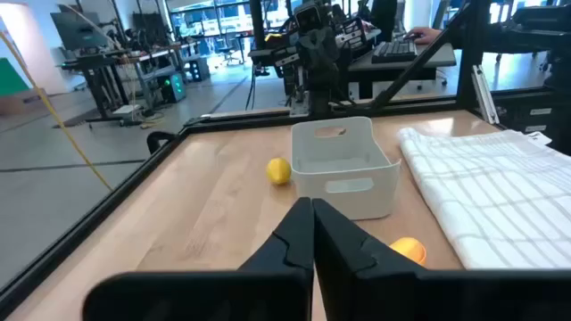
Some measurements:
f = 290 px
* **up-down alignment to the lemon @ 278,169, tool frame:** Down 4.6 inches.
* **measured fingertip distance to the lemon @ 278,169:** 14.4 inches.
